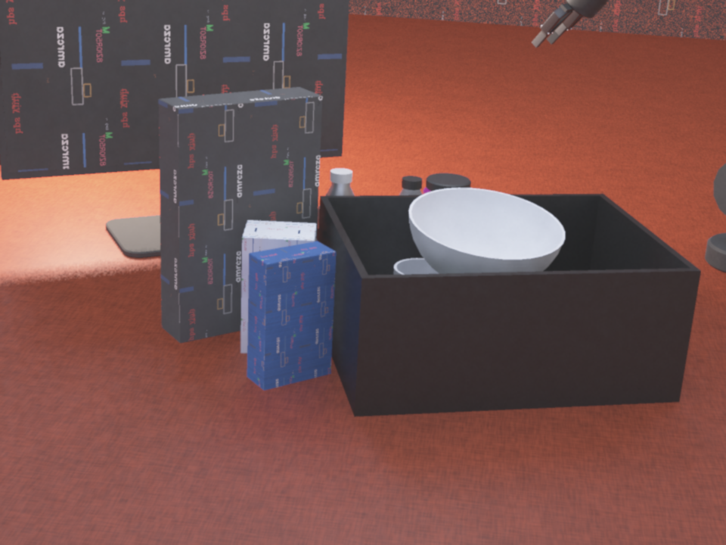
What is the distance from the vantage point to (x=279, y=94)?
1470 millimetres

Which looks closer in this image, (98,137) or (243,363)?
(243,363)

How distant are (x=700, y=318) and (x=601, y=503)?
559 mm

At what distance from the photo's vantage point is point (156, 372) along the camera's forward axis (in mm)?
1396

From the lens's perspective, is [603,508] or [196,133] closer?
[603,508]

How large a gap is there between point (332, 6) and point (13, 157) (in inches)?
21.48

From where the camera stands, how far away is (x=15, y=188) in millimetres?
2050

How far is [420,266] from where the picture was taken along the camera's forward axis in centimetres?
151.2

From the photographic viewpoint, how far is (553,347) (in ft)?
4.374

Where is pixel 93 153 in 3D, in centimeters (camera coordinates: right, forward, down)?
(-41.0, 175.1, -18.1)

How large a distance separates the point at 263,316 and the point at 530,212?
15.53 inches

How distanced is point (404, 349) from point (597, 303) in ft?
0.755

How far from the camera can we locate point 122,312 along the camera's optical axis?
5.118ft

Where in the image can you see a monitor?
(142, 55)

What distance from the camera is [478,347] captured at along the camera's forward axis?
131.5 centimetres

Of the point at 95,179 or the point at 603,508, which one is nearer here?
the point at 603,508

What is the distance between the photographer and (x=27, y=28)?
1.648m

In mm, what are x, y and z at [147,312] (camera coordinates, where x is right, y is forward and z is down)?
(-293, 1564, 55)
